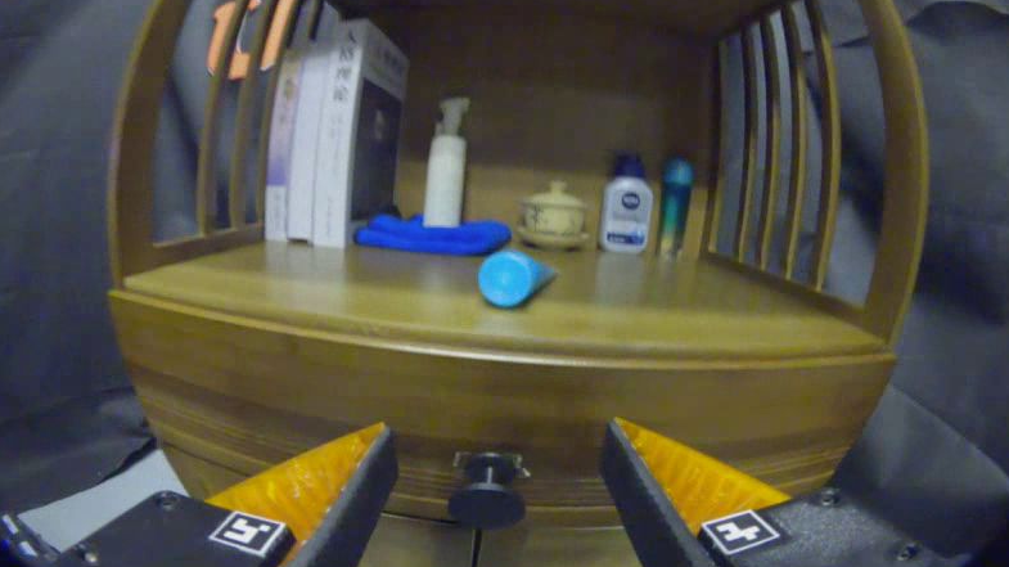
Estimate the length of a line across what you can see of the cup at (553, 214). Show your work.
Physical span ≈ 7.1 cm
Edge pixels: (522, 212), (587, 217)
Apparent span = √((587 − 522)² + (217 − 212)²) = 65 px
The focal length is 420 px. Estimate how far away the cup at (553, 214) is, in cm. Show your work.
Depth = focal length × physical span ÷ apparent span = 420 × 7.1 ÷ 65 = 45.9 cm
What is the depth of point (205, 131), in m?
0.256
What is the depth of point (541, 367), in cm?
17.6
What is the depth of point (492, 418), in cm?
18.3
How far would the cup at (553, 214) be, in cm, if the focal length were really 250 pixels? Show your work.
Depth = focal length × physical span ÷ apparent span = 250 × 7.1 ÷ 65 = 27.3 cm
